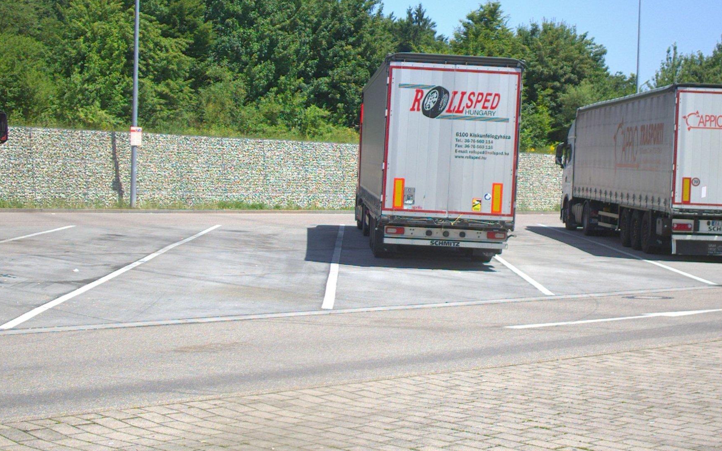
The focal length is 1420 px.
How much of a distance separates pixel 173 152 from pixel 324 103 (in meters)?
11.2

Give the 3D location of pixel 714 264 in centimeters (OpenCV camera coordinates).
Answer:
(784, 86, 3148)

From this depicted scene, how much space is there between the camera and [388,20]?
63276mm

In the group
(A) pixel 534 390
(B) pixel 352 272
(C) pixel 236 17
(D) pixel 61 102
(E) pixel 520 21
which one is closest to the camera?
(A) pixel 534 390

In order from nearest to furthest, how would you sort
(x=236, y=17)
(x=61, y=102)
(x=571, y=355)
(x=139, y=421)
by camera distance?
(x=139, y=421) → (x=571, y=355) → (x=61, y=102) → (x=236, y=17)

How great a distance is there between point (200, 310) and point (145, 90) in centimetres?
3462

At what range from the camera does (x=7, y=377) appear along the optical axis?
1141 cm

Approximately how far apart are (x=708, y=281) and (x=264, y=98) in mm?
32763

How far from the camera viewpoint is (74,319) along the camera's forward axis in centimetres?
1670

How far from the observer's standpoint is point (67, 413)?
9441mm

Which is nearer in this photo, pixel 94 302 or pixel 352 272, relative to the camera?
pixel 94 302

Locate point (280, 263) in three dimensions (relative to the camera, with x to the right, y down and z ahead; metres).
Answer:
(-1.50, 0.70, 26.52)

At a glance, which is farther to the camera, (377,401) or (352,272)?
(352,272)

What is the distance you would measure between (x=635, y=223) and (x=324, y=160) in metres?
19.5

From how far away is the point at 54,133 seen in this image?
46.5m

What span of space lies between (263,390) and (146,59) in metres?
42.7

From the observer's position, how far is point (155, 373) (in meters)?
11.7

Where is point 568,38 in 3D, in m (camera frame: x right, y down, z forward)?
(10.64, -9.53, 72.70)

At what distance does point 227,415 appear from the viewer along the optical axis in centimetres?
882

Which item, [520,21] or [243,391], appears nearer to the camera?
[243,391]

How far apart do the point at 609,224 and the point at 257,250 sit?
637 inches

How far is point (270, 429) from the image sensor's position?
833cm

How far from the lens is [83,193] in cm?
4691
